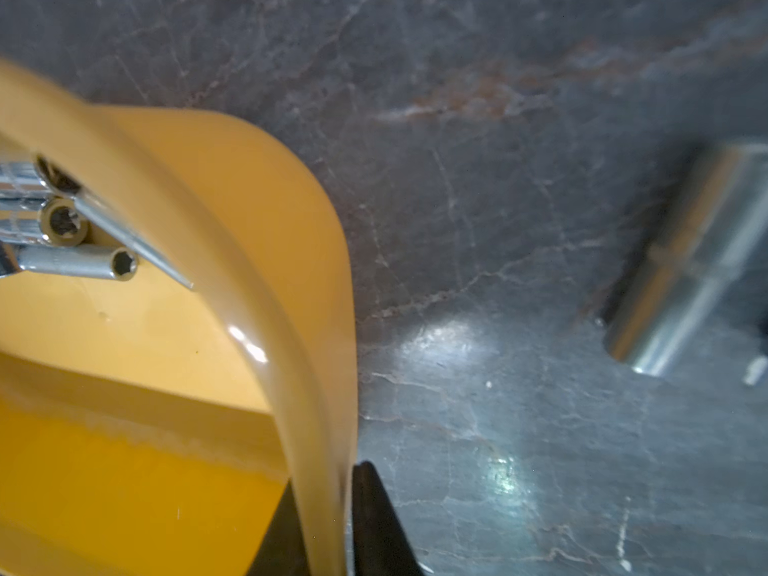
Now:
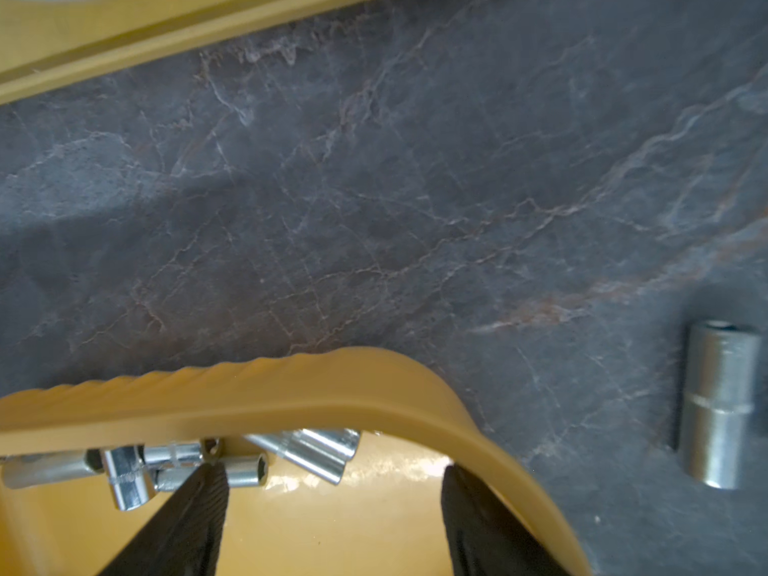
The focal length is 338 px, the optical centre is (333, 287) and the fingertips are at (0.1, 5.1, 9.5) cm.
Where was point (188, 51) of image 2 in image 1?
out of view
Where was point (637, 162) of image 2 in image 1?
out of view
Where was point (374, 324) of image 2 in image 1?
[247, 92]
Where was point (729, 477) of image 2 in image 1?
[657, 364]
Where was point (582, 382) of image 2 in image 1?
[514, 216]
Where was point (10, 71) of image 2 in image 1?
out of view
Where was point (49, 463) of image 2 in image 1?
out of view
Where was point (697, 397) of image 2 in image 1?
[665, 253]
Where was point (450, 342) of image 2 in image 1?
[345, 132]
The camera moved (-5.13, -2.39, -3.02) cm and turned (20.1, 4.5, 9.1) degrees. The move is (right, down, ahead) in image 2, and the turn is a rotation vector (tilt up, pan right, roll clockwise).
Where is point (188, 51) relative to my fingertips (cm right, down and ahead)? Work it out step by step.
Match in image 1: out of view, so can't triangulate
Estimated depth: about 12.4 cm
Right of the camera: about -5.3 cm
Down from the camera: about -8.1 cm
From the fingertips = (right, down, depth) - fingertips = (-5.3, -8.1, 12.4) - (0.1, 5.1, 9.5) = (-5.4, -13.2, 2.9) cm
Between the fingers? no
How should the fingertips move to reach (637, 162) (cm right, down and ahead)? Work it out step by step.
Match in image 1: out of view, so can't triangulate
Estimated depth: about 10.7 cm
Right of the camera: about 9.7 cm
Down from the camera: about -3.7 cm
From the fingertips = (right, down, depth) - fingertips = (9.7, -3.7, 10.7) - (0.1, 5.1, 9.5) = (9.6, -8.8, 1.2) cm
Between the fingers? no
